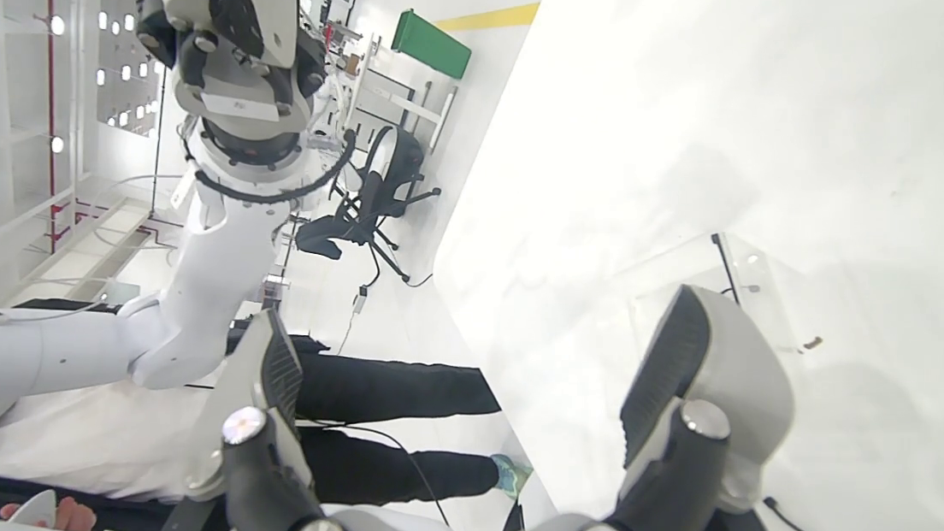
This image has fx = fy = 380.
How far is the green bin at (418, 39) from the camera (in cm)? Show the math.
True size ≈ 49.0 cm
Opposite edges: (397, 27), (468, 61)
Apparent size = √((468 - 397)² + (61 - 27)²) = 79 px
Depth = focal length × true size / apparent size = 380 × 49.0 / 79 = 235.7 cm
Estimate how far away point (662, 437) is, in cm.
7.5
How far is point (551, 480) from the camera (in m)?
0.309
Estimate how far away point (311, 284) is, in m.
5.492
